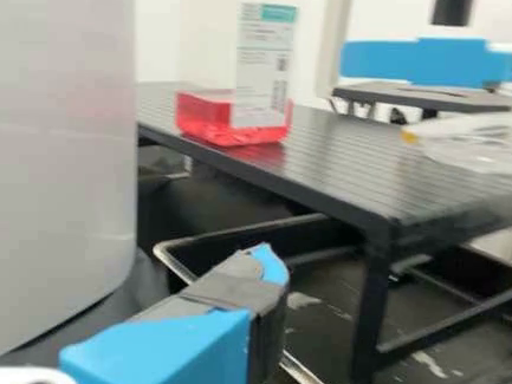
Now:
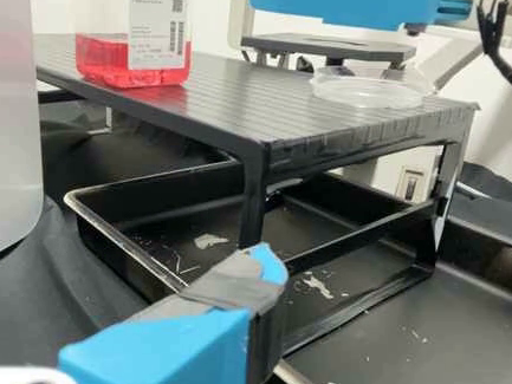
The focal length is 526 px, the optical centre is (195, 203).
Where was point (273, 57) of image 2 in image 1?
[362, 106]
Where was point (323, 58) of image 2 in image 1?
[418, 110]
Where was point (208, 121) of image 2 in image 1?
[323, 188]
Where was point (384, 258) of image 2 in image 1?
[500, 331]
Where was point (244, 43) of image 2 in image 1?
[335, 93]
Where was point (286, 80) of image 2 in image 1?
[389, 137]
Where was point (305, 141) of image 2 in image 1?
[437, 216]
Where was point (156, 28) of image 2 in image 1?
[260, 88]
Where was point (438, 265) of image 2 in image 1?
out of view
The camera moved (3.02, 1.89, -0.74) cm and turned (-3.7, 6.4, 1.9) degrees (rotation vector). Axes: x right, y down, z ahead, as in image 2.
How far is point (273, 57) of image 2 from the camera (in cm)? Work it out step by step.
Same point in image 1: (362, 106)
Lens distortion: small
Corrected for the turn = (362, 106) rotated by (3.7, -6.4, -1.9) degrees = (297, 69)
Shift in x = 297 - 273 = 24 px
Pixels from centre = 297 - 195 = 102 px
Depth = (focal length * move right - pixels from centre * move ahead) / shift = (526 * 3.02 - 102 * (-0.74)) / 24 = (1588.52 - (-75.48)) / 24 = 1664 / 24 = 69.3 cm
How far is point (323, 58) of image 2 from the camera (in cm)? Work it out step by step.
Same point in image 1: (418, 110)
Lens distortion: small
Corrected for the turn = (418, 110) rotated by (3.7, -6.4, -1.9) degrees = (350, 73)
Shift in x = 350 - 323 = 27 px
Pixels from centre = 350 - 195 = 155 px
Depth = (focal length * move right - pixels from centre * move ahead) / shift = (526 * 3.02 - 155 * (-0.74)) / 27 = (1588.52 - (-114.7)) / 27 = 1703.22 / 27 = 63.1 cm
